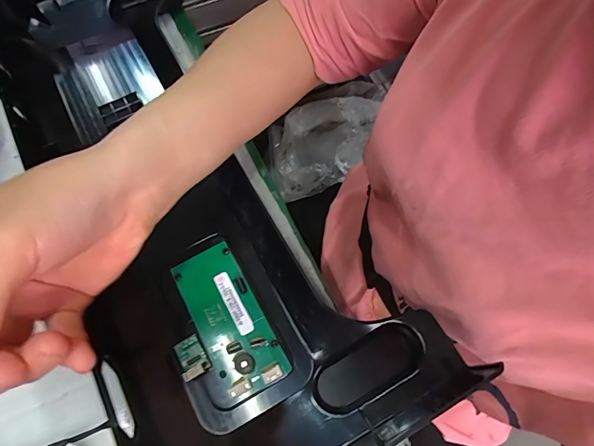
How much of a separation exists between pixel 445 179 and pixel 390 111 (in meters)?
0.067

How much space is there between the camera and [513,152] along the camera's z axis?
196 millimetres

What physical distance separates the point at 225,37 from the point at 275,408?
0.893 feet

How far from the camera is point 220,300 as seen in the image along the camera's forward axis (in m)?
0.295

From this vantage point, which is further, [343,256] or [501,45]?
[343,256]

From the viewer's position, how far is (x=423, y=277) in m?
0.285

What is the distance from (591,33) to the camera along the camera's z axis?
15.4 centimetres

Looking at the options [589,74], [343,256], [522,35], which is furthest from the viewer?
[343,256]

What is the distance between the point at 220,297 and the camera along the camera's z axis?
296mm

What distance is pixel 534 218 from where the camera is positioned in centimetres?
19.4

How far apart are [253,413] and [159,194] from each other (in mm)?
162

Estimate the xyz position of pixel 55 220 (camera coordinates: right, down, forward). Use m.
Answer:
(-0.098, -0.001, 0.162)

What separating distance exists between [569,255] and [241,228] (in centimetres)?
22.6

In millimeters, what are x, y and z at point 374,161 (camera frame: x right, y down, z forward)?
(60, -48, 306)

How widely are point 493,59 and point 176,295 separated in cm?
25.5

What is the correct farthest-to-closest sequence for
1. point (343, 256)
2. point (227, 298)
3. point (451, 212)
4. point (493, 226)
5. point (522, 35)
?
point (343, 256) > point (227, 298) > point (451, 212) > point (493, 226) > point (522, 35)

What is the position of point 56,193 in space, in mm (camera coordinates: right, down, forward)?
(-102, -12, 169)

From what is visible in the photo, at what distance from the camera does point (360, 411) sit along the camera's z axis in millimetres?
257

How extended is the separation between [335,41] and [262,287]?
0.638 feet

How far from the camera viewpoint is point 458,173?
229mm

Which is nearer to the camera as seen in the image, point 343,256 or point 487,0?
point 487,0

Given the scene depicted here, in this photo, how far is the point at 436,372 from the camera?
0.844ft

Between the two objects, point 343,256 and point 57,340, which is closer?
point 57,340
